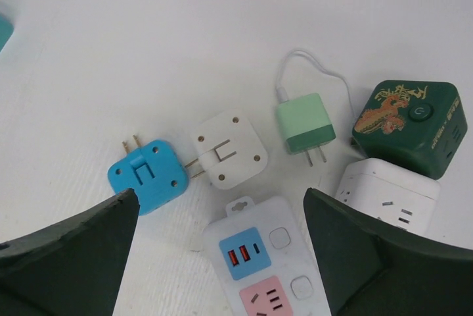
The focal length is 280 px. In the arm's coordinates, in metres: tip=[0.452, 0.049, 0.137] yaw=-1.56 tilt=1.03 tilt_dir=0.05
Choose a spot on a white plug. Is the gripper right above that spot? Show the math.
White plug: at (263, 261)
Spot straight below the gripper: (231, 198)
Error right in the picture ≈ 0.027 m
Error up in the picture ≈ -0.051 m
Picture right, in the arm's axes = (cos(yaw), sin(yaw)) = (cos(-1.56), sin(-1.56)) = (0.011, -1.000)
Picture up, in the arm's axes = (-sin(yaw), cos(yaw)) = (1.000, 0.011)
Move = error right · picture right + error up · picture up = 0.027 · (0.011, -1.000) + (-0.051) · (1.000, 0.011) = (-0.051, -0.028) m
New position = tip + move = (0.452, 0.049) + (-0.051, -0.028) = (0.401, 0.021) m
Distance to move = √((-0.051)² + (-0.028)²) = 0.058 m
Lined up (within 0.02 m)? 0.058 ≥ 0.02, so no
